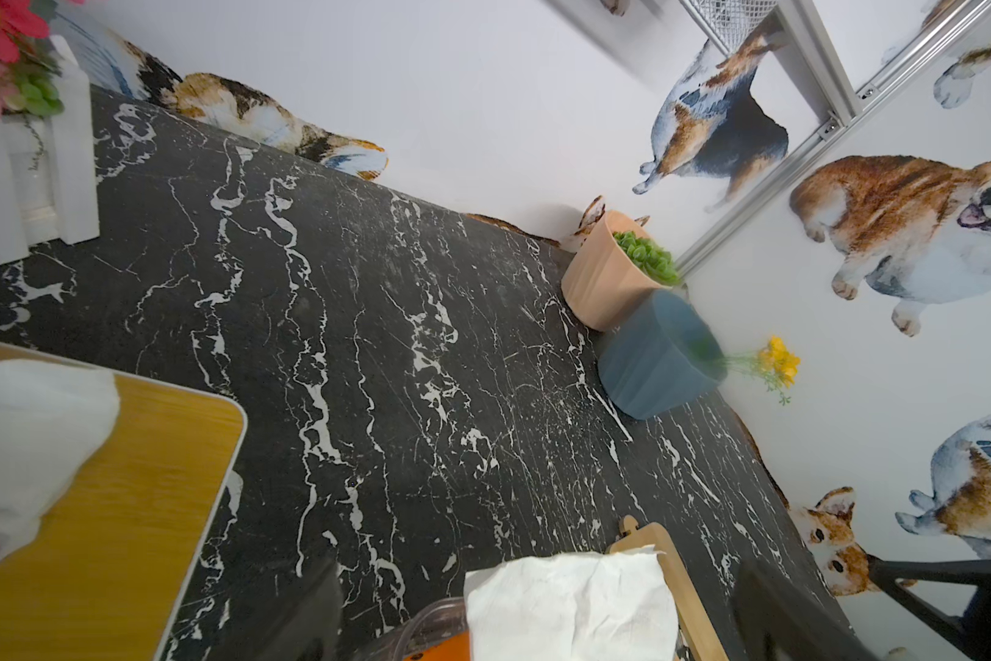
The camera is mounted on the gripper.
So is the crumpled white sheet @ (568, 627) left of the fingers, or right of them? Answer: right
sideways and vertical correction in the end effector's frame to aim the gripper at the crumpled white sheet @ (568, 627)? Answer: 1.2cm right, 12.6cm down
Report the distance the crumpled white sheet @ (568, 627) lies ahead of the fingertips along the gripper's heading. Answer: 6.6cm
